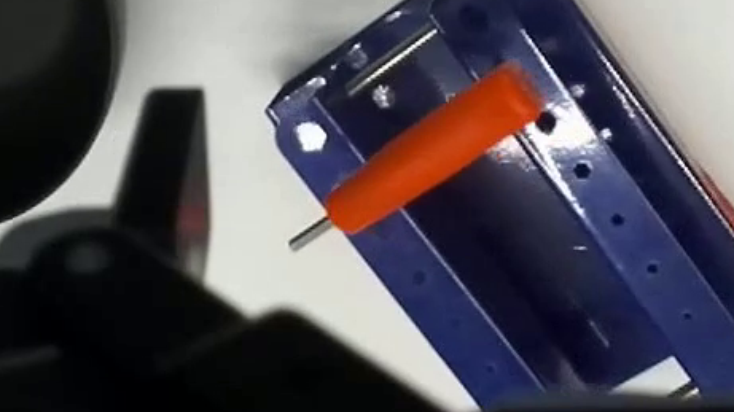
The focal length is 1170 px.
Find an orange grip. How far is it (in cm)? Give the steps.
Location: (495, 104)
Opposite edges: (330, 217), (528, 86)
Span in the image = sqrt((528 - 330)^2 + (217 - 86)^2) = 237 px
Physical span: about 9.3 cm
Distance from the camera = focal length * physical span / span in the image = 1170 * 9.3 / 237 = 45.9 cm
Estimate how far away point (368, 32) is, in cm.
49.2
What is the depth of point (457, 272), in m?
0.468
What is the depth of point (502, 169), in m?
0.482
